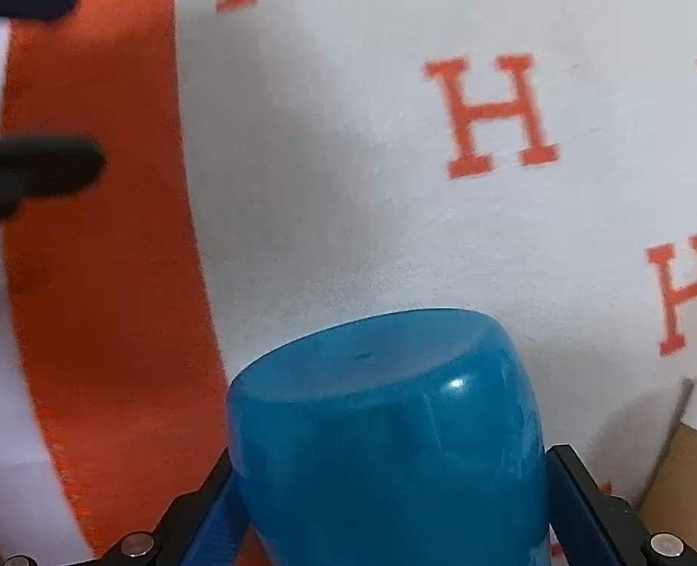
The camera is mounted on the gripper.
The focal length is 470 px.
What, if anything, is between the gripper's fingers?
The gripper is holding a shiny blue object that looks like an upside-down cup.
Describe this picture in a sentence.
A gripper with black fingers holds a shiny blue cup-like object over a white surface with a wide orange-red stripe and printed orange-red letters.
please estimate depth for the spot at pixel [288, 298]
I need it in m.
0.148m
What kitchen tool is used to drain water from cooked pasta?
A colander
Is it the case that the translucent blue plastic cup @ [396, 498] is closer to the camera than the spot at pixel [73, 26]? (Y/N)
Y
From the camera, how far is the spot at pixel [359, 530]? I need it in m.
0.073m
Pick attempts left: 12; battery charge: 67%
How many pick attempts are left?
12 pick attempts
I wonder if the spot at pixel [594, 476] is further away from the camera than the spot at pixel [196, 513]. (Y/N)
Y
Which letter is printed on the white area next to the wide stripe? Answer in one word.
H
